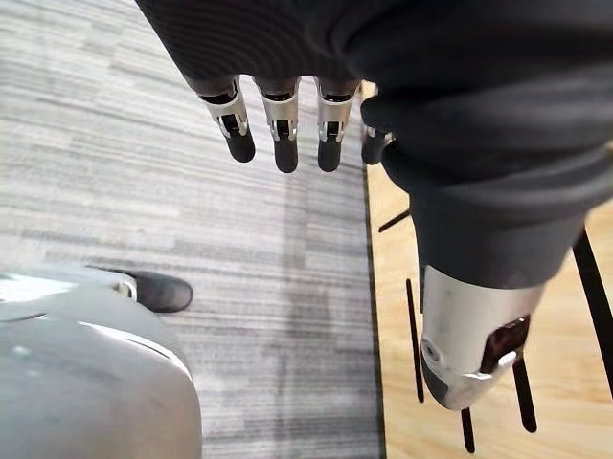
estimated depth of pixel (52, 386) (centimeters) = 14
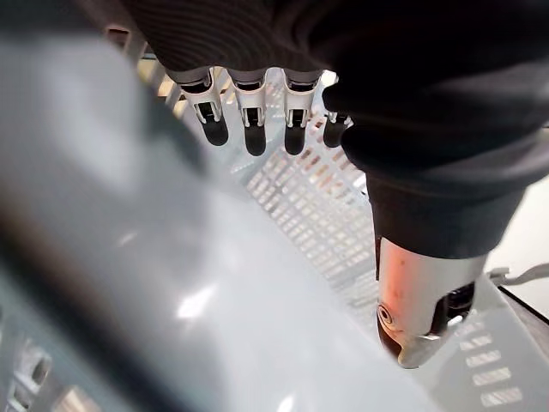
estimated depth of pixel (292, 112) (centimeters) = 16
